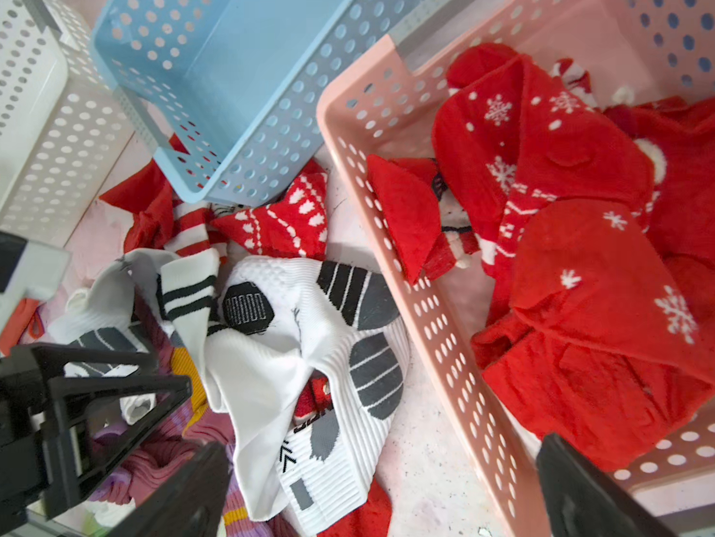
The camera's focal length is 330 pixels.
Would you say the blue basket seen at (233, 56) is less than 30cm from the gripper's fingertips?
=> No
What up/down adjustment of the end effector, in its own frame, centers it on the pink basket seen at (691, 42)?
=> Up 11cm
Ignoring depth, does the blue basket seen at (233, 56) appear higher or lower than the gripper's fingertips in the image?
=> Higher
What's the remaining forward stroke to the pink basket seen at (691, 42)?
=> 15cm
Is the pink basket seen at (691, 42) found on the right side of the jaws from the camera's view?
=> Yes
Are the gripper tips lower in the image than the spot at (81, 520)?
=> No
